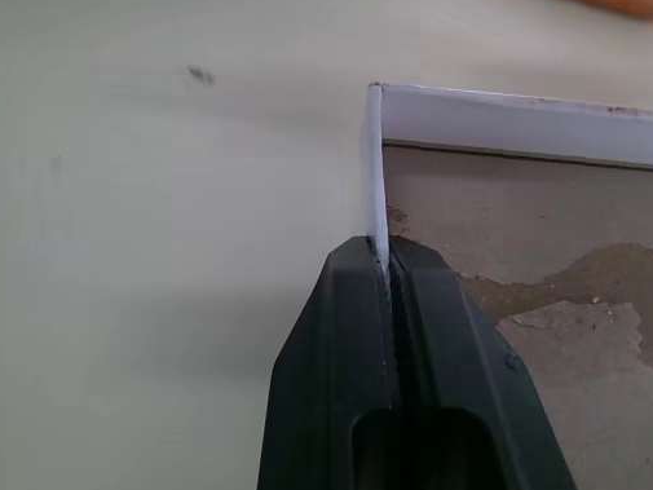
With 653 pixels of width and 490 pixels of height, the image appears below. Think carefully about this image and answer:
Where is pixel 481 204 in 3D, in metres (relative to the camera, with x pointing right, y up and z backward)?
(0.035, 0.009, -0.115)

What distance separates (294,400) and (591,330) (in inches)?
3.03

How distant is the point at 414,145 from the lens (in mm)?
118

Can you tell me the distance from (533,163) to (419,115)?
0.106ft

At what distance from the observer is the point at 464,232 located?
0.112m

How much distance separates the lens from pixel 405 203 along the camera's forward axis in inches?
4.45

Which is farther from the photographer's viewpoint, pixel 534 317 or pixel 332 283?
pixel 534 317

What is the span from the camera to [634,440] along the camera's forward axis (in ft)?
0.332

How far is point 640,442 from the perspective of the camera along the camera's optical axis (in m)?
0.101

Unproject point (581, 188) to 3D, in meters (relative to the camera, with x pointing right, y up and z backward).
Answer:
(0.061, 0.014, -0.121)

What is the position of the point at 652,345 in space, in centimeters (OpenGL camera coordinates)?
(7.1, -2.2, -11.0)

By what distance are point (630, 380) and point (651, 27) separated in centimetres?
15.1

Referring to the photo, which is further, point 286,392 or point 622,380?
point 622,380

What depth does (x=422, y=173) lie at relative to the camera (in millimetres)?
116

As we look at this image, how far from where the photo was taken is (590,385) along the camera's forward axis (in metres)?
0.104

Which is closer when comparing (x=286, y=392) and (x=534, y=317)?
(x=286, y=392)

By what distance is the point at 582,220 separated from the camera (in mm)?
118

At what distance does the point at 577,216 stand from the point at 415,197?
0.039 m

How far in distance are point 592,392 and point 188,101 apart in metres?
0.122

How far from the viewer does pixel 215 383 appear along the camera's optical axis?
10.3 centimetres
